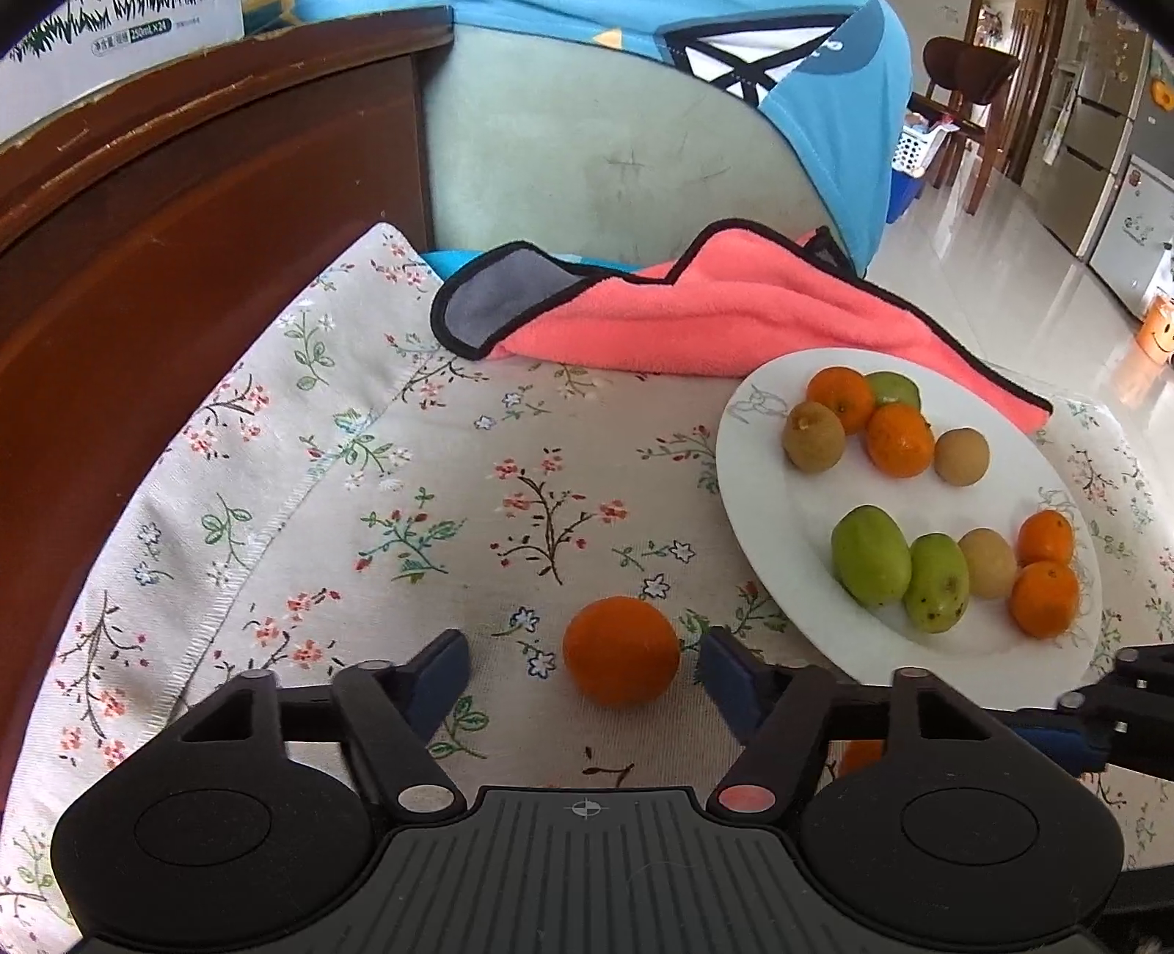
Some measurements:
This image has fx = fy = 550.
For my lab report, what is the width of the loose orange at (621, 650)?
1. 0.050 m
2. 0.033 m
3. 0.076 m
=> 2.
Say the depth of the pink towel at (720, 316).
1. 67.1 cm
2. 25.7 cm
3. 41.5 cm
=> 2.
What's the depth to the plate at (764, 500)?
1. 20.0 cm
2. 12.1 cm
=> 1.
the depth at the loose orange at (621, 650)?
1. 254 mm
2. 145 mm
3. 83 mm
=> 2.
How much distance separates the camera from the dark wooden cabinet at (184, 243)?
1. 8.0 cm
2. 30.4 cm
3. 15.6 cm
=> 3.
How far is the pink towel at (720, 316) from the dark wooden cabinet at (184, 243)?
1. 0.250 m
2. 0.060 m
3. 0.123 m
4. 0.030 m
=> 1.
